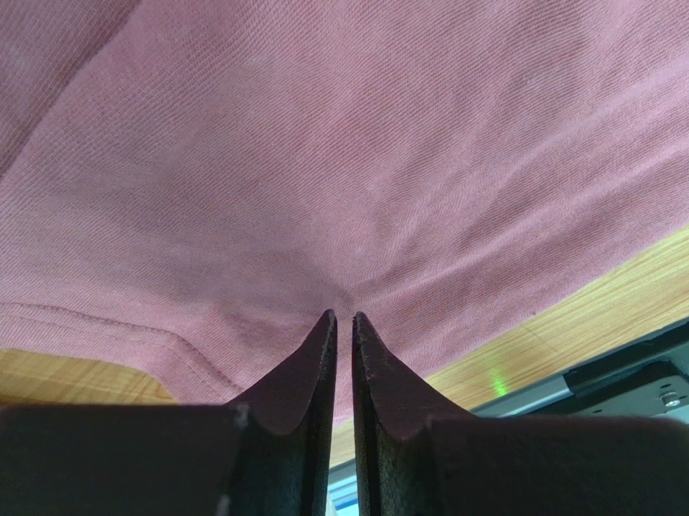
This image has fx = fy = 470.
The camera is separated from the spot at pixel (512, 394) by 10.6 in.
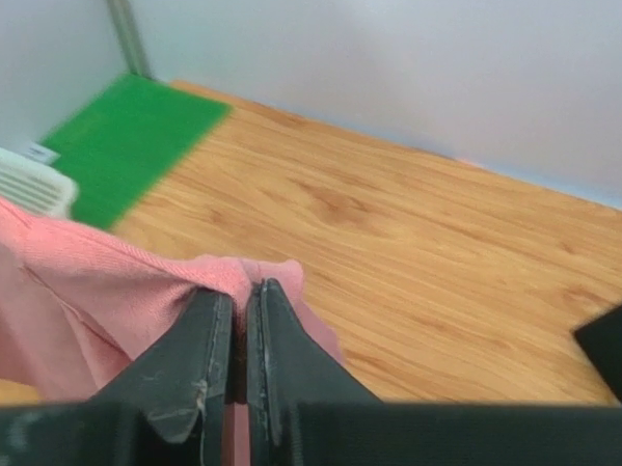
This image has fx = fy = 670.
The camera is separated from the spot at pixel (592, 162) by 32.9 in.
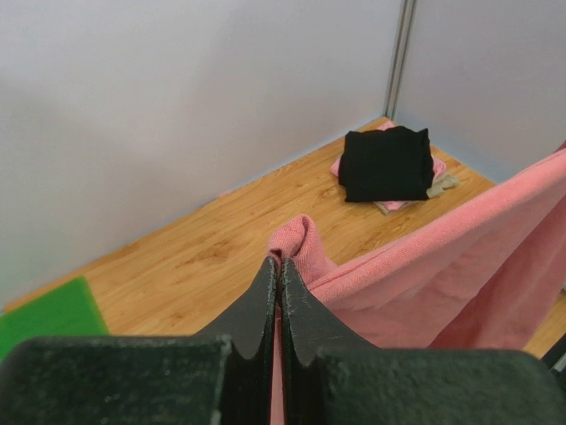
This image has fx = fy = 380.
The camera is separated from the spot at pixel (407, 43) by 41.1 in.
